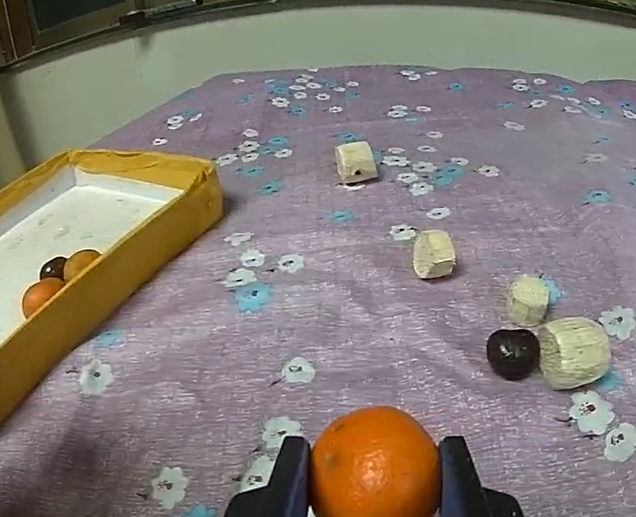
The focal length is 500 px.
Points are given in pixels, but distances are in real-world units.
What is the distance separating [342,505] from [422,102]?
1.818 feet

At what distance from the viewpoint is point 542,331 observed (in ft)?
0.691

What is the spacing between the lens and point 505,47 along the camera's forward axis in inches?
45.98

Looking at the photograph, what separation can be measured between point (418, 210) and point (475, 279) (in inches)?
3.56

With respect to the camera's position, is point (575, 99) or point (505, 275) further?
point (575, 99)

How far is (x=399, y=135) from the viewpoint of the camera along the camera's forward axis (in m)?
0.484

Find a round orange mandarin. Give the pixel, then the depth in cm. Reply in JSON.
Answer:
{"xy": [373, 476], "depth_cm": 9.5}

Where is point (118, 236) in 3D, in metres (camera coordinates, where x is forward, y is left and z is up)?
(0.378, 0.161, 0.021)

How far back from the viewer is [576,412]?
0.191m

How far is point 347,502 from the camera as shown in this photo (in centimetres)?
9.5

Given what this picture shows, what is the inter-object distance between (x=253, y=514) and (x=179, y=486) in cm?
12.7

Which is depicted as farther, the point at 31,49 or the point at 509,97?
the point at 31,49

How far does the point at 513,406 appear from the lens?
0.200 m

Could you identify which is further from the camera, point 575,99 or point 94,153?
point 575,99

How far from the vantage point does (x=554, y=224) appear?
1.039 feet

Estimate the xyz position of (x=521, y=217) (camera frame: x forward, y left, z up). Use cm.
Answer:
(32.9, -14.2, 3.2)

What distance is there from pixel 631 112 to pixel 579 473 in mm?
536

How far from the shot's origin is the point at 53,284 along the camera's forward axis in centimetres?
28.6
